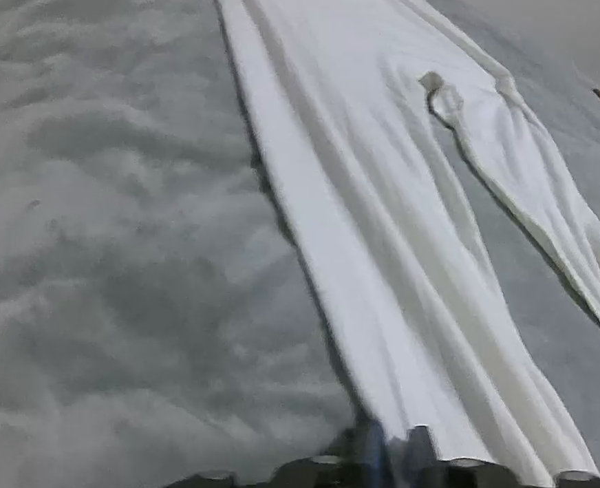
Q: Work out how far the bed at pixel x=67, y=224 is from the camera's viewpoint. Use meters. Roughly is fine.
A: It's about 0.16 m away.
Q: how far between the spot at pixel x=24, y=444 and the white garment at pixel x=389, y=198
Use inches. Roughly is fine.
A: Close to 7 in.
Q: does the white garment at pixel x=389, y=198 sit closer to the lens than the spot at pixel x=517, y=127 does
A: Yes.
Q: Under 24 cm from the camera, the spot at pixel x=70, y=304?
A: Yes.
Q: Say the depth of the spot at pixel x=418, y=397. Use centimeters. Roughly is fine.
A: It's 17 cm away.
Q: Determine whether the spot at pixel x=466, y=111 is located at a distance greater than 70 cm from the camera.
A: No.
